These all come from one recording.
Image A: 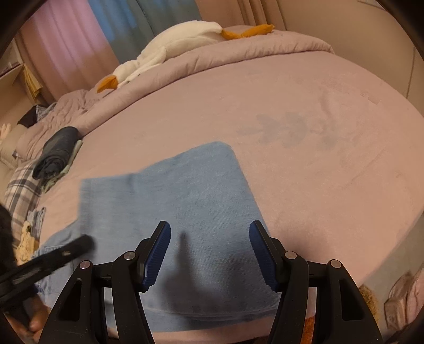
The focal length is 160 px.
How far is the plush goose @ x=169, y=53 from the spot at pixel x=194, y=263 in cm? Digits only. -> 79.8
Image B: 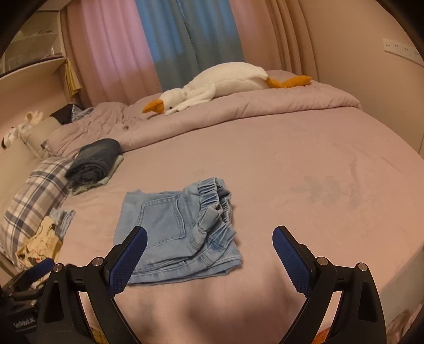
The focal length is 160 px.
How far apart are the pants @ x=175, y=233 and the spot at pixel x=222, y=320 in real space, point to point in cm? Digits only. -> 15.0
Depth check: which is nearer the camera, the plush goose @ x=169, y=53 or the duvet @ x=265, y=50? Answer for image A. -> duvet
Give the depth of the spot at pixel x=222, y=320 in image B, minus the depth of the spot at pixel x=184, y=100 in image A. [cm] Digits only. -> -22.7
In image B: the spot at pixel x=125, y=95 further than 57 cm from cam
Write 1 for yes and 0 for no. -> 1
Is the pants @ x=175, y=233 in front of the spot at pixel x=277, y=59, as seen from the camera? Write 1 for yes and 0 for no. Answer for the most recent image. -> 1
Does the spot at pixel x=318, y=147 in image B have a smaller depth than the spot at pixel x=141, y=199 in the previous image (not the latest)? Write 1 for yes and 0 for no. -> 0
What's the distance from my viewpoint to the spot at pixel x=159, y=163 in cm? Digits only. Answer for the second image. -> 52.7
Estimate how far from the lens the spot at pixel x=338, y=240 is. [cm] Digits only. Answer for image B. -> 19.1
